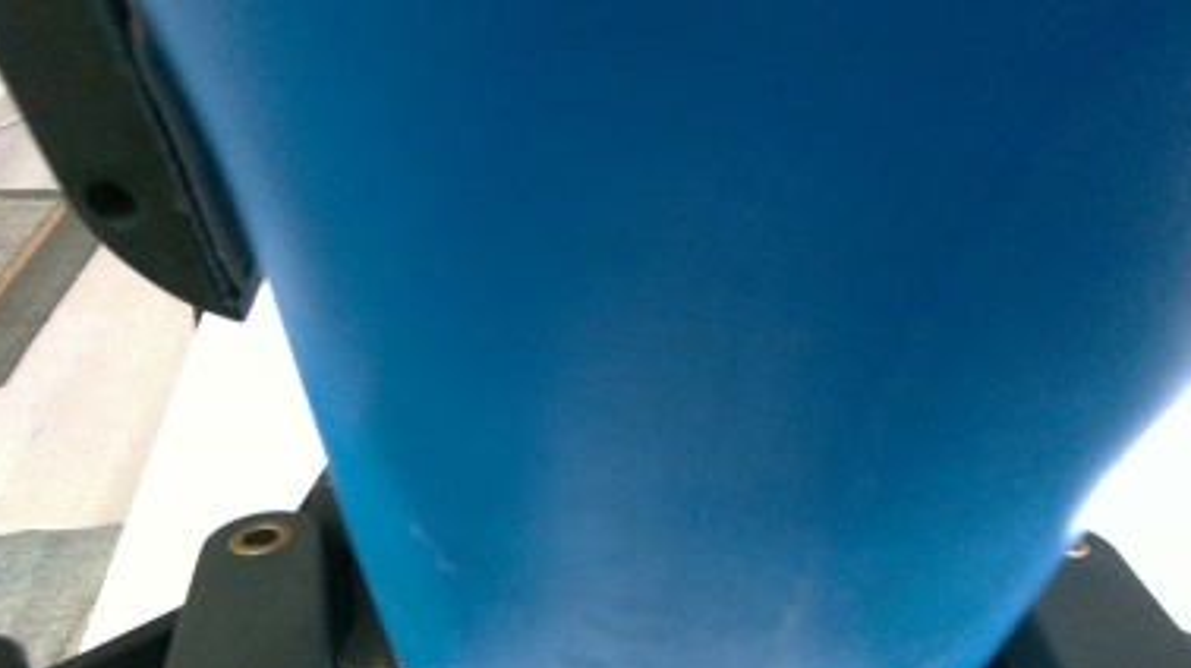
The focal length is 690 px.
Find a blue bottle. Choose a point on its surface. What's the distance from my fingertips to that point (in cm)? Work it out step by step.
Where the fingertips would meet: pixel (601, 417), depth ≈ 11.2 cm
Blue bottle: pixel (732, 360), depth ≈ 4.2 cm
Forward = object depth − fingertip depth = 4.2 − 11.2 = -7.0 cm
Right of the fingertips ≈ 0.2 cm
Down from the fingertips ≈ -0.8 cm
Straight-line distance = √(forward² + right² + down²) = √((-7.0)² + 0.2² + (-0.8)²) = 7.0 cm
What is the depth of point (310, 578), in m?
0.072
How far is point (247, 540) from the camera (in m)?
0.079
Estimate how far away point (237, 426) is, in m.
0.234
